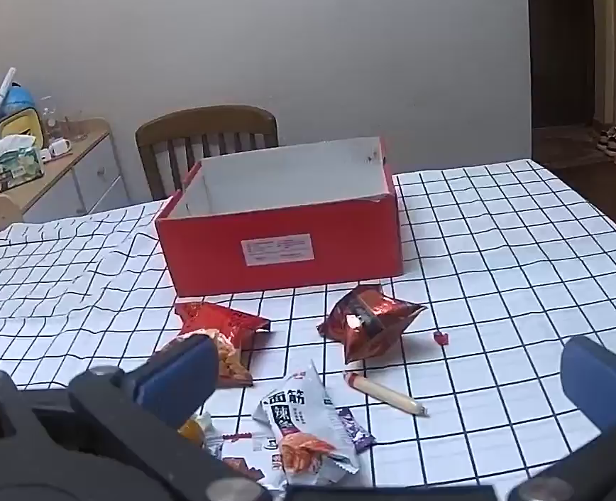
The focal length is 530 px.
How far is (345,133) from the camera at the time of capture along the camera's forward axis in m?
1.521

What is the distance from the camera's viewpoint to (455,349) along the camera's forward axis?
0.485 metres

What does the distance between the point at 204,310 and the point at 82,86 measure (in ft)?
4.004

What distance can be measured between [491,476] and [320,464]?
0.415 feet

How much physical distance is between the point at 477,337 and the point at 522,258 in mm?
158

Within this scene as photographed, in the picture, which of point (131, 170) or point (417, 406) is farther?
point (131, 170)

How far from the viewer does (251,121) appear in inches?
54.98

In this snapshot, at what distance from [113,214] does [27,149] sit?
1.355 feet

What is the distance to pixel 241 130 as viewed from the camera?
4.672ft

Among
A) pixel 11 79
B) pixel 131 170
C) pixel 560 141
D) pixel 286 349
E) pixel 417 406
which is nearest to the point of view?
pixel 417 406

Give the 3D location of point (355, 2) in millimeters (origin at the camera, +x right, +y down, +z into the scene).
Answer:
(116, -681, 1341)

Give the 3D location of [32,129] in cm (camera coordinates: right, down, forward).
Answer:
(-76.4, -30.9, 127.7)

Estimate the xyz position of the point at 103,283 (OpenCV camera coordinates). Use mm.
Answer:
(-291, 49, 710)

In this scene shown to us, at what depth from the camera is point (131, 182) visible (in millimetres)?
1579

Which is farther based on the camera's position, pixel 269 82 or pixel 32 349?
pixel 269 82

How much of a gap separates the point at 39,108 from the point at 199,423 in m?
1.278

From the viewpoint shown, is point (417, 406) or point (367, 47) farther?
point (367, 47)

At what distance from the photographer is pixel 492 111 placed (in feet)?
4.888

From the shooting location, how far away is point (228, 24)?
4.487ft

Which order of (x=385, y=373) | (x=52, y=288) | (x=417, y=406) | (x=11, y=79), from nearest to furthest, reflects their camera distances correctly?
(x=417, y=406) < (x=385, y=373) < (x=52, y=288) < (x=11, y=79)

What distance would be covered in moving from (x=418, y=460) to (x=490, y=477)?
5.8 cm

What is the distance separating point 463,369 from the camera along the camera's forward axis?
0.458 m

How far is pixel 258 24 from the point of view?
1369 millimetres
